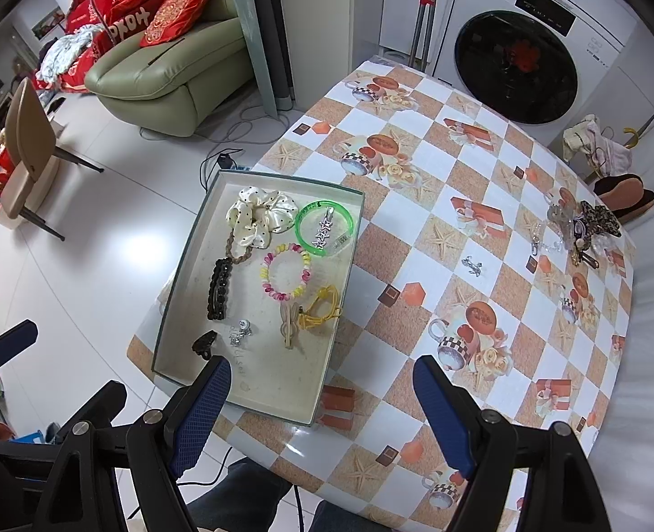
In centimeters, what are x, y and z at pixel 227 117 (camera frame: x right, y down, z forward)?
(-48.4, -74.2, 117.5)

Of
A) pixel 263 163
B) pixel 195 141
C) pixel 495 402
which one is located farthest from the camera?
pixel 195 141

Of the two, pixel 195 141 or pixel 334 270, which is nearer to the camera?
pixel 334 270

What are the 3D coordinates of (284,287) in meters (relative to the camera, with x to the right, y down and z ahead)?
(-0.053, 0.026, 0.345)

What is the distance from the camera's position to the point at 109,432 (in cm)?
6.1

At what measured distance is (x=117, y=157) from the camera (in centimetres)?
116.2

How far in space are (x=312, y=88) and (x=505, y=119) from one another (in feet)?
2.788

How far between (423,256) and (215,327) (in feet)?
0.943

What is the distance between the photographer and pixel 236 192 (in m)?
0.390

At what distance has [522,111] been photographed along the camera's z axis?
29.97 inches

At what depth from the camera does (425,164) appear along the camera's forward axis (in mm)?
406

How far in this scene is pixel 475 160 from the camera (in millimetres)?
409

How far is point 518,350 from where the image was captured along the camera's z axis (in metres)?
0.319

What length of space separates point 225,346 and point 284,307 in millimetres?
91

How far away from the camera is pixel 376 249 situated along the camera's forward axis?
36.4 cm

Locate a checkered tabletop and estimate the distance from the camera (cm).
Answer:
(424, 195), 39.0 cm

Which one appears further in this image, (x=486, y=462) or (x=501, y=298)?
(x=501, y=298)

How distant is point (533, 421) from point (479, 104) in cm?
59.4
